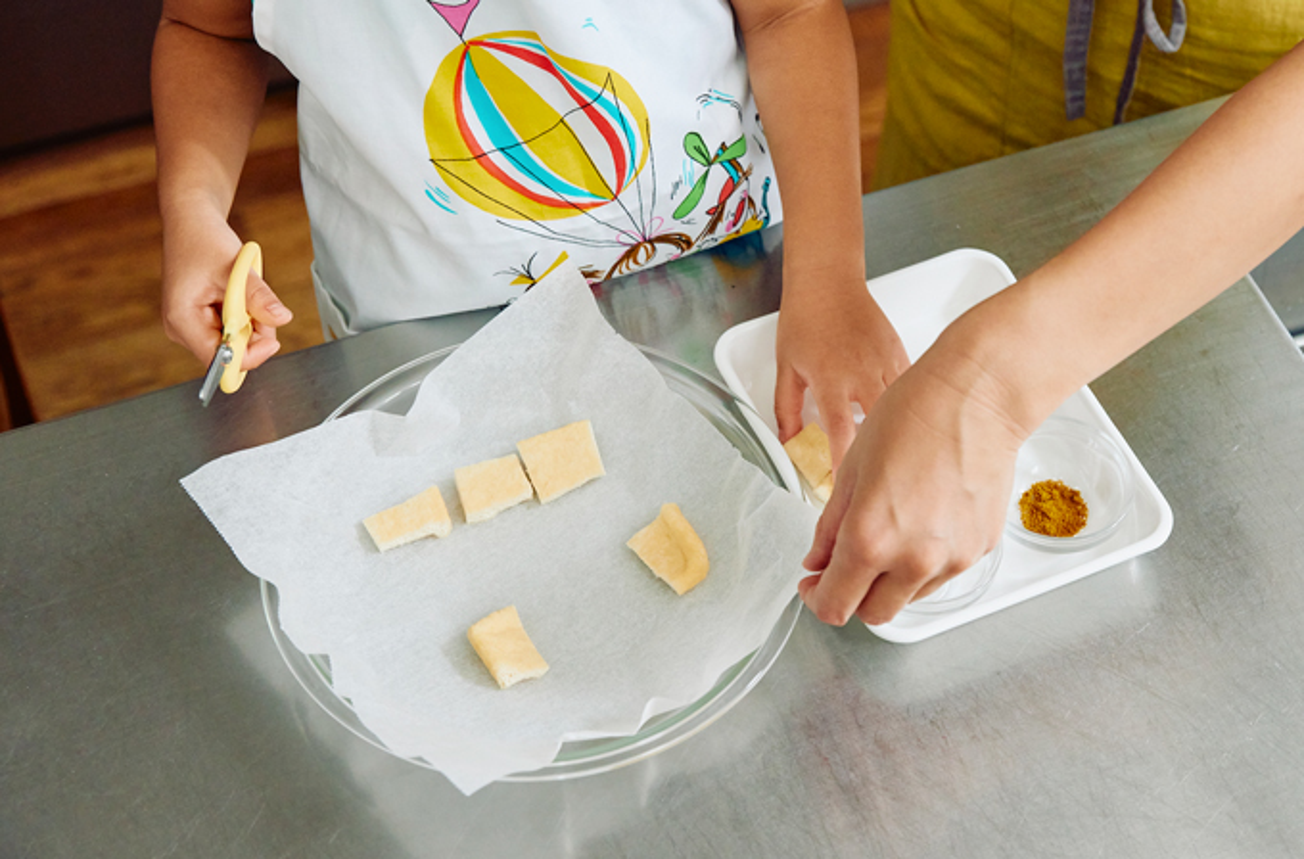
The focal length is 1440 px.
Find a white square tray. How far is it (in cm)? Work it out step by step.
Pixel: (919, 326)
Edge pixels: (769, 315), (1103, 568)
Apparent size = √((1103 − 769)² + (568 − 315)²) = 419 px
Real size ≈ 22.3 cm
Distance = focal length × real size ÷ apparent size = 1440 × 22.3 ÷ 419 = 76.6 cm
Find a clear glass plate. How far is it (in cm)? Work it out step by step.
Pixel: (654, 727)
Edge pixels: (271, 627), (800, 493)
Apparent size = √((800 − 271)² + (627 − 493)²) = 546 px
Real size ≈ 24.5 cm
Distance = focal length × real size ÷ apparent size = 1440 × 24.5 ÷ 546 = 64.6 cm
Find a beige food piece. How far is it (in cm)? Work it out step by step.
Pixel: (672, 551)
Edge pixels: (652, 520), (695, 585)
Apparent size = √((695 − 652)² + (585 − 520)²) = 78 px
Real size ≈ 3.6 cm
Distance = focal length × real size ÷ apparent size = 1440 × 3.6 ÷ 78 = 66.5 cm
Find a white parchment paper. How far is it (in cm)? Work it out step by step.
Pixel: (516, 549)
Edge pixels: (240, 560), (810, 532)
Apparent size = √((810 − 240)² + (560 − 532)²) = 571 px
Real size ≈ 26.9 cm
Distance = focal length × real size ÷ apparent size = 1440 × 26.9 ÷ 571 = 67.8 cm
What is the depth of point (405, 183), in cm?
76.4
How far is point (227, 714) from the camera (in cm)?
65.8
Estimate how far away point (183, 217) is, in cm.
75.4
